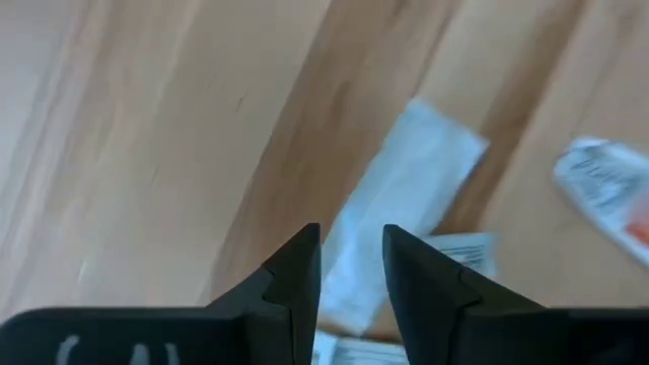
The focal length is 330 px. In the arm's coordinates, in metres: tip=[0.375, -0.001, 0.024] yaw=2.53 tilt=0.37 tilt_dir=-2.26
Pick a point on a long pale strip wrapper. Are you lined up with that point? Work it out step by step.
Long pale strip wrapper: at (400, 198)
Where the gripper would land: (352, 236)
Gap right in the picture ~ 0.018 m
Gap up in the picture ~ 0.014 m
Picture right, in the arm's axes = (cos(yaw), sin(yaw)) = (cos(2.53), sin(2.53)) = (-0.819, 0.574)
Picture up, in the arm's axes = (-sin(yaw), cos(yaw)) = (-0.574, -0.819)
Move = gap right * picture right + gap up * picture up = 0.018 * (-0.819, 0.574) + 0.014 * (-0.574, -0.819) = (-0.023, -0.001) m
New position = tip + move = (0.375, -0.001) + (-0.023, -0.001) = (0.352, -0.002) m
Length of the move = sqrt((-0.023)**2 + (-0.001)**2) = 0.023 m
Lined up (within 0.02 m)? 0.023 >= 0.02, so no
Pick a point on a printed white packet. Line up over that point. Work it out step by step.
Printed white packet: at (461, 251)
Where the gripper would land: (352, 236)
Gap right in the picture ~ 0.042 m
Gap up in the picture ~ -0.006 m
Picture right, in the arm's axes = (cos(yaw), sin(yaw)) = (cos(2.53), sin(2.53)) = (-0.819, 0.574)
Picture up, in the arm's axes = (-sin(yaw), cos(yaw)) = (-0.574, -0.819)
Move = gap right * picture right + gap up * picture up = 0.042 * (-0.819, 0.574) + (-0.006) * (-0.574, -0.819) = (-0.031, 0.029) m
New position = tip + move = (0.375, -0.001) + (-0.031, 0.029) = (0.344, 0.028) m
Length of the move = sqrt((-0.031)**2 + 0.029**2) = 0.042 m
Lined up already (within 0.02 m)? 0.042 >= 0.02, so no
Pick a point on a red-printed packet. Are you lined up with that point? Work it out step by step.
Red-printed packet: at (608, 183)
Where the gripper would land: (352, 236)
Gap right in the picture ~ 0.098 m
Gap up in the picture ~ 0.020 m
Picture right, in the arm's axes = (cos(yaw), sin(yaw)) = (cos(2.53), sin(2.53)) = (-0.819, 0.574)
Picture up, in the arm's axes = (-sin(yaw), cos(yaw)) = (-0.574, -0.819)
Move = gap right * picture right + gap up * picture up = 0.098 * (-0.819, 0.574) + 0.020 * (-0.574, -0.819) = (-0.092, 0.040) m
New position = tip + move = (0.375, -0.001) + (-0.092, 0.040) = (0.283, 0.039) m
Length of the move = sqrt((-0.092)**2 + 0.040**2) = 0.100 m
Lined up (within 0.02 m)? 0.100 >= 0.02, so no
